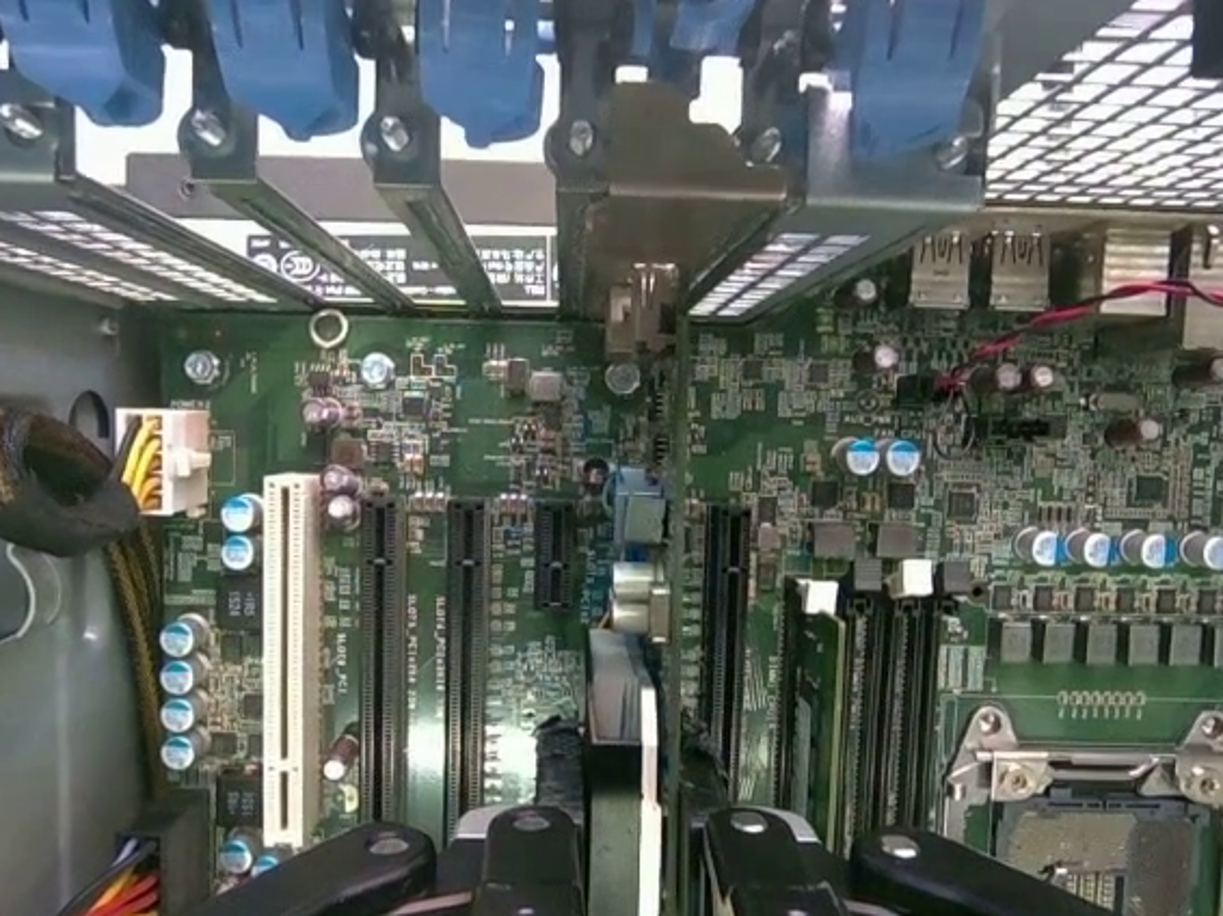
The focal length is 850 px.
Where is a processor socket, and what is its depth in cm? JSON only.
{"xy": [1090, 806], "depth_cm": 20.8}
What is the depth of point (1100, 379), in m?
0.20
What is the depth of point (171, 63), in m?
0.09
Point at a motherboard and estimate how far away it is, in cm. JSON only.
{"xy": [1154, 495], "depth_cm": 20.4}
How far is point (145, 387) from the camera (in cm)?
20.5
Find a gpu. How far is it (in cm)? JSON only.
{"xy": [625, 709], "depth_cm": 13.6}
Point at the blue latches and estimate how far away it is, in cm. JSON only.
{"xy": [487, 42], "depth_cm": 8.0}
